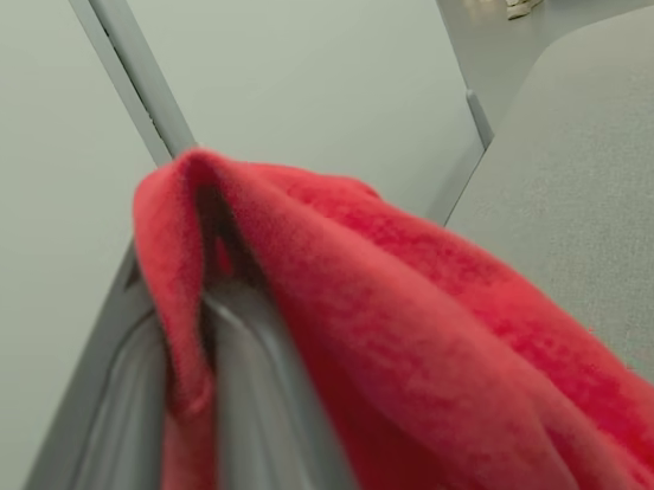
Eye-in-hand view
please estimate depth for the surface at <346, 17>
Roughly 109.7 cm
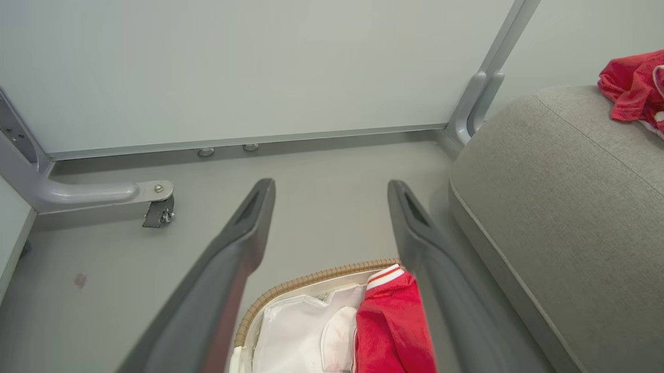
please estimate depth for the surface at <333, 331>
Roughly 40.0 cm
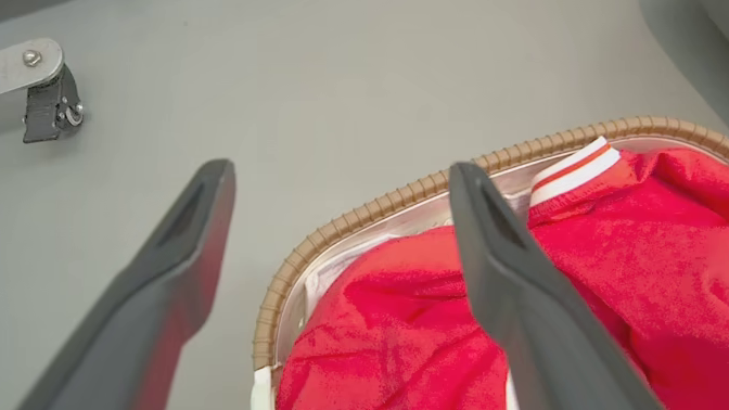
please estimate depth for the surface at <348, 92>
Roughly 48.3 cm
